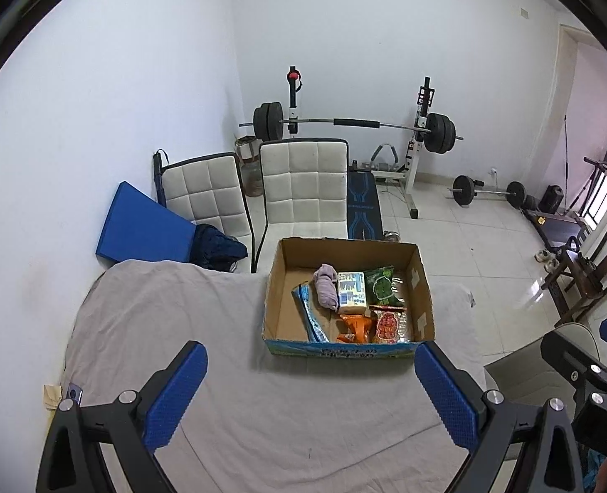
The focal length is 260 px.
does point (243, 99) sit further than 9.9 feet away from the lens
Answer: no
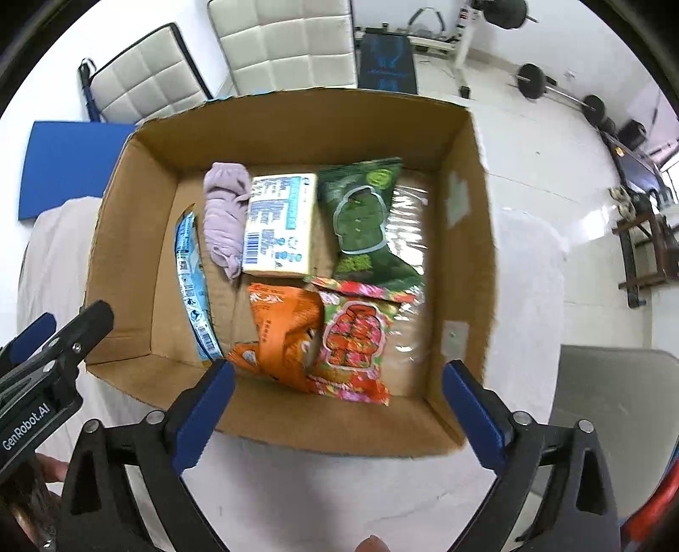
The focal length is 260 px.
does point (524, 372) sit further than 1.5 feet away from the lens
Answer: no
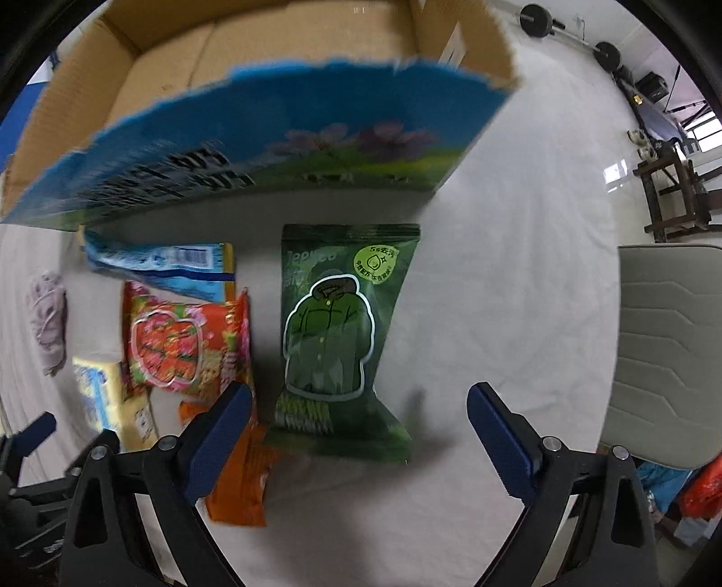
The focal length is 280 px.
does point (553, 158) sit further than 0.4 feet away from the lens
Answer: yes
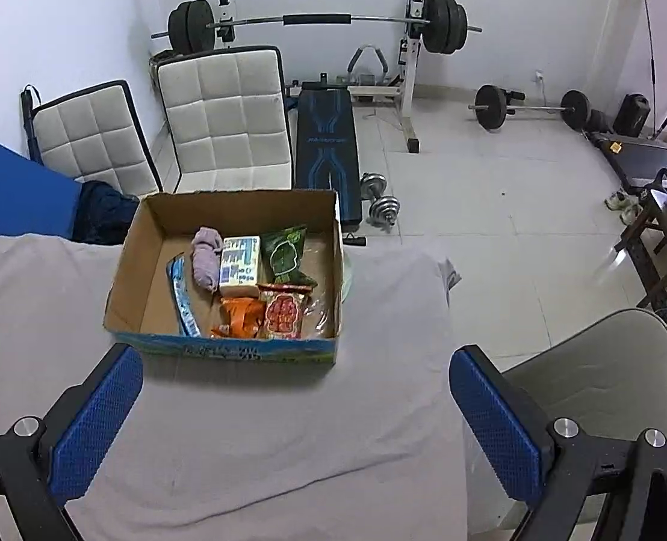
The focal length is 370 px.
does point (431, 285) sit further than 1 foot away from the lens
Answer: yes
